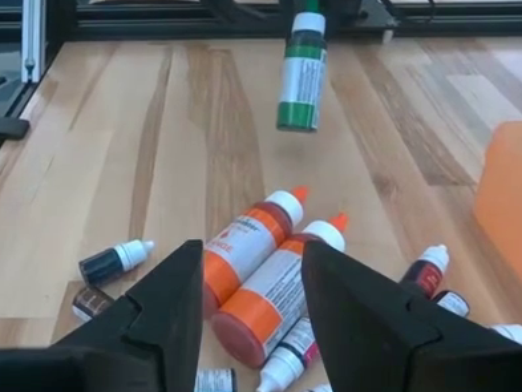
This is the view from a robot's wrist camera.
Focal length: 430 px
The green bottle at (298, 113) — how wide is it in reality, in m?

Side to side, the width of the green bottle at (298, 113) is about 0.031 m.

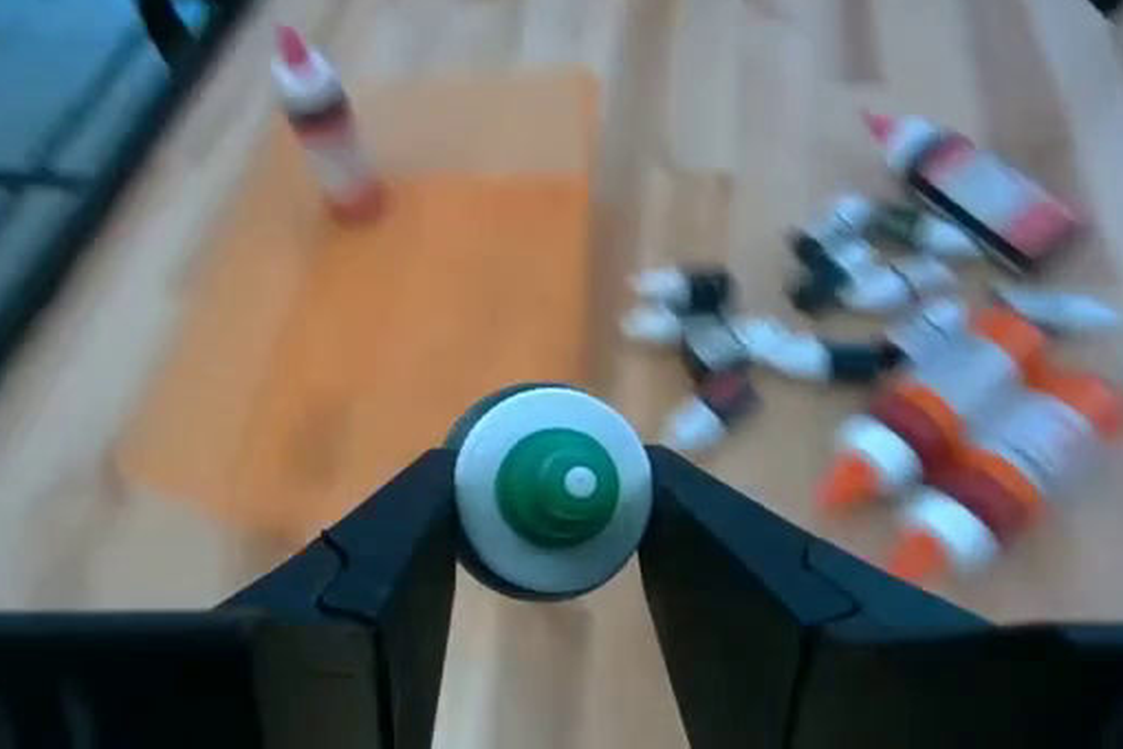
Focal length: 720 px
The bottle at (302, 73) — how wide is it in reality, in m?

Side to side, the width of the bottle at (302, 73) is about 0.032 m.

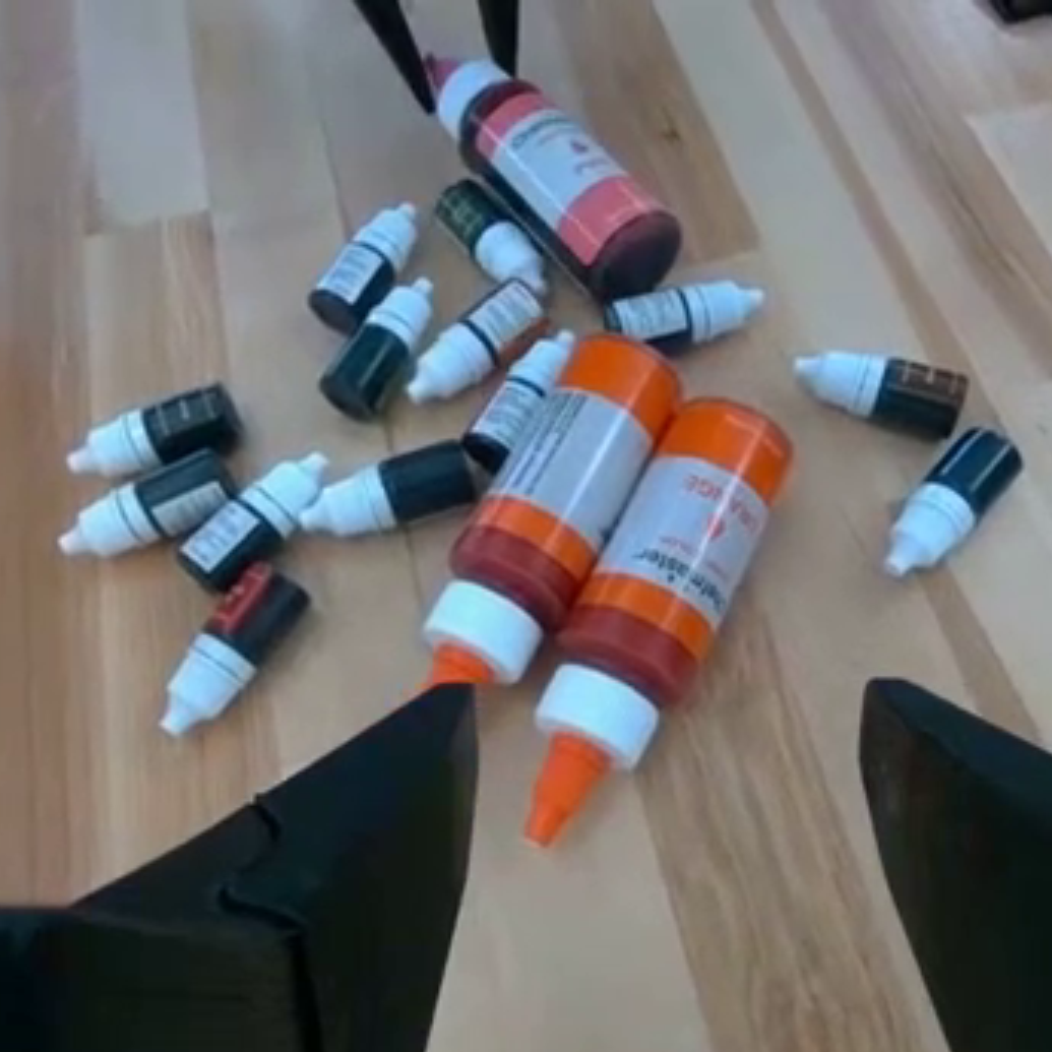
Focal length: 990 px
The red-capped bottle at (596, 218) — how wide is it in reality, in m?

Side to side, the width of the red-capped bottle at (596, 218) is about 0.032 m.

